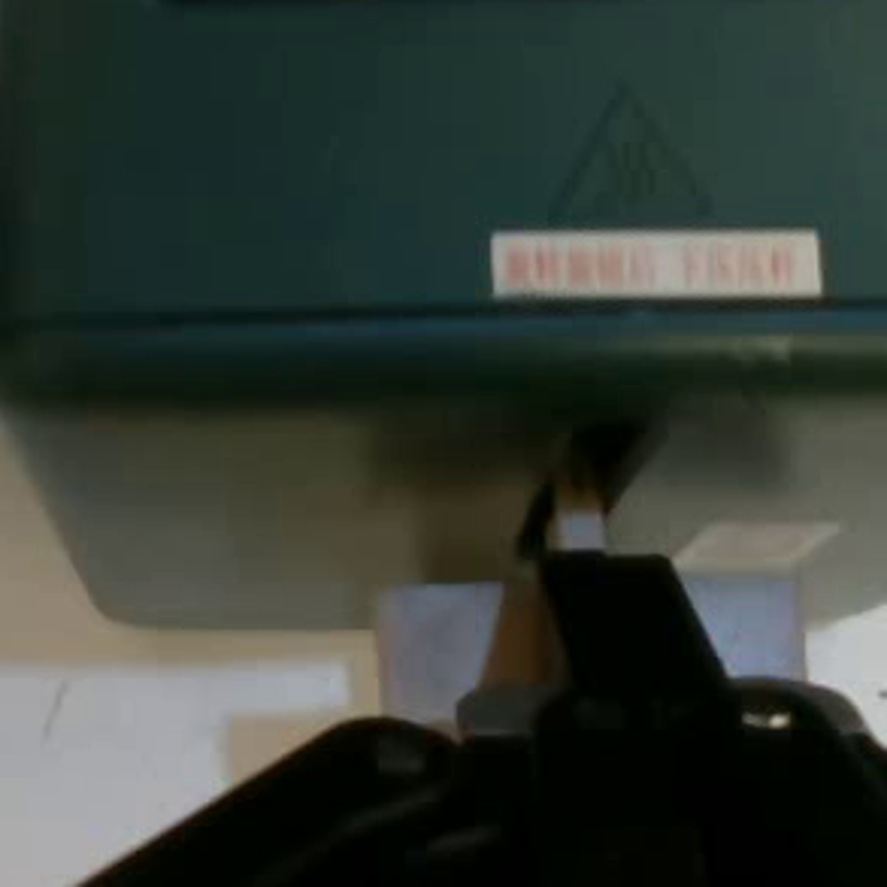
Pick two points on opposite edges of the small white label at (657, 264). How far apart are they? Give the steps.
Real size ≈ 3.1 cm
Endpoints: (491, 264), (821, 264)
Size in pixels = 821 − 491 = 330 px
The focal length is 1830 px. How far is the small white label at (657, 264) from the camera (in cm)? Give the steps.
Depth = focal length × real size ÷ size in pixels = 1830 × 3.1 ÷ 330 = 17.2 cm
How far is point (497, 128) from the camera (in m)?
0.176
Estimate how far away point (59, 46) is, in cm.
18.1
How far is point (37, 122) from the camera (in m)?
0.179
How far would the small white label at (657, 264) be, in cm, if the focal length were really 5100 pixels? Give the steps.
Depth = focal length × real size ÷ size in pixels = 5100 × 3.1 ÷ 330 = 47.9 cm
